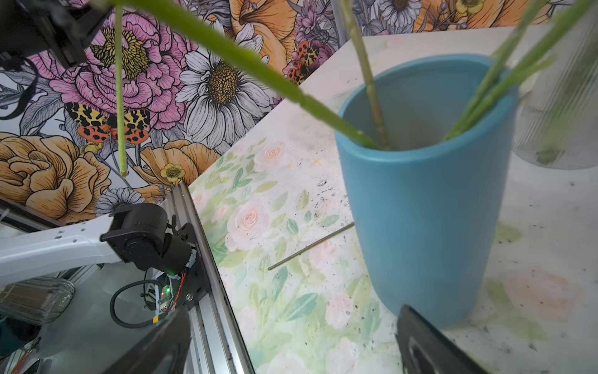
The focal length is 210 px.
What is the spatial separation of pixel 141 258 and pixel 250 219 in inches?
7.37

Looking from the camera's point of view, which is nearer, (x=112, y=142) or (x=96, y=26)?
(x=96, y=26)

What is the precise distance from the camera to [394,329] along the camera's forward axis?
227mm

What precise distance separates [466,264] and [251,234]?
1.084 ft

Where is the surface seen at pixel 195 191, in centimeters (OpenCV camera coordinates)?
(-27.7, -1.7, 59.0)

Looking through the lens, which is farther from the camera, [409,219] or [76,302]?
[76,302]

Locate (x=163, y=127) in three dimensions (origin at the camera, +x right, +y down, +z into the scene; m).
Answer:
(-0.357, -0.183, 0.577)

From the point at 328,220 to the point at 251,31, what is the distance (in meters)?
0.561

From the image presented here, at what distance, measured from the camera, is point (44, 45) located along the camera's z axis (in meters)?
0.219

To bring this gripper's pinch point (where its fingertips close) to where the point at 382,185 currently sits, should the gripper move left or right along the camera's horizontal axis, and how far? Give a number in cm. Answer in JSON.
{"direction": "right", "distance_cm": 4.0}

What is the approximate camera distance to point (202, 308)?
356mm

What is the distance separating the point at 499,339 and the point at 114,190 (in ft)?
2.631

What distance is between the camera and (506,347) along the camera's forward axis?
0.185 metres

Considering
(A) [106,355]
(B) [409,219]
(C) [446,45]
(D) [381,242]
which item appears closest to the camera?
(B) [409,219]

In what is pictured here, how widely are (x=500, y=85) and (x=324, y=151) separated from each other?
14.51 inches

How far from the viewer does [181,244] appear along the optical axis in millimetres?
402

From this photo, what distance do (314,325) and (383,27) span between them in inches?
30.51

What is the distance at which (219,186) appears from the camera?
55.0cm

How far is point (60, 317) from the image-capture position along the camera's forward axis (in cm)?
53.9

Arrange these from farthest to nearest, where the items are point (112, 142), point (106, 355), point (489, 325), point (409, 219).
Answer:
point (112, 142), point (106, 355), point (489, 325), point (409, 219)

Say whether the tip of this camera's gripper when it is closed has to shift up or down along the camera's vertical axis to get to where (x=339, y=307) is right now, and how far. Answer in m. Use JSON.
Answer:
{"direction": "down", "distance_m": 0.078}

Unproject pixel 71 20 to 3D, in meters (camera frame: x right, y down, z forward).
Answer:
(-0.227, -0.171, 0.215)

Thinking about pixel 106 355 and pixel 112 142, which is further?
pixel 112 142

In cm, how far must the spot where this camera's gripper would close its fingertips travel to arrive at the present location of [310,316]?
20.2

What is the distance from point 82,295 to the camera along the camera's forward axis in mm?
552

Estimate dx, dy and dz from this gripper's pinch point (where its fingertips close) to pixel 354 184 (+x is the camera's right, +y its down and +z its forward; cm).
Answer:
(3.2, -5.7, 1.2)

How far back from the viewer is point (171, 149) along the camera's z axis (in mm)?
611
